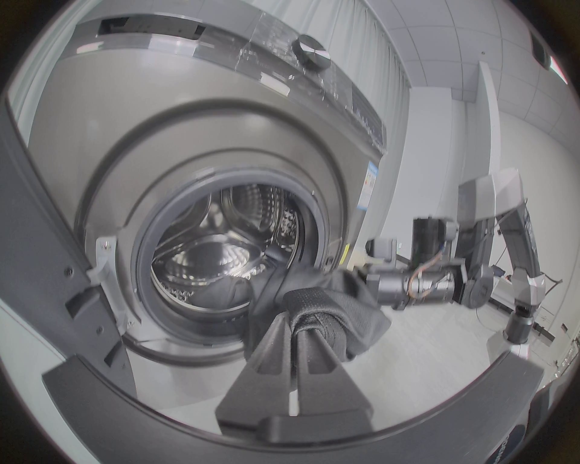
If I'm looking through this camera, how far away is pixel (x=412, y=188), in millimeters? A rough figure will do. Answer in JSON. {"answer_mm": 1872}
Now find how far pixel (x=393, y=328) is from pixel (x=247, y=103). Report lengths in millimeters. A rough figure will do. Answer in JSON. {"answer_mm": 1159}
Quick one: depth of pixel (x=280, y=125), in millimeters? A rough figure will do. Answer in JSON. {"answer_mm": 171}
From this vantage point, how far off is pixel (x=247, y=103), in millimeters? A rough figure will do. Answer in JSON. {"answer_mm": 132}
